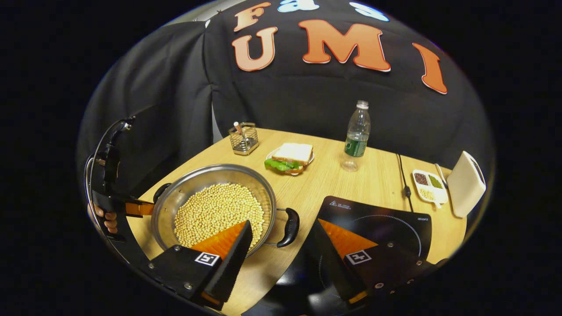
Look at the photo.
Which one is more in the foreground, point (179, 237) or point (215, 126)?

Point (179, 237)

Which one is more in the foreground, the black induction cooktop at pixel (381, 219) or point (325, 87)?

The black induction cooktop at pixel (381, 219)

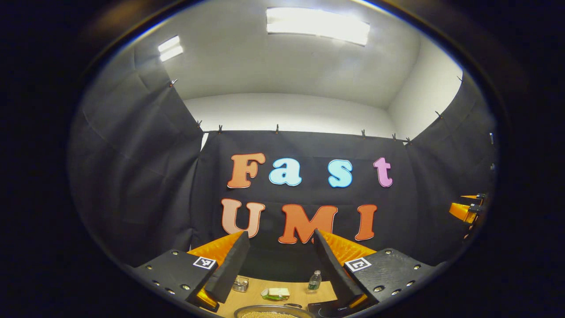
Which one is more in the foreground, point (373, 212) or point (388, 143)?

Point (373, 212)

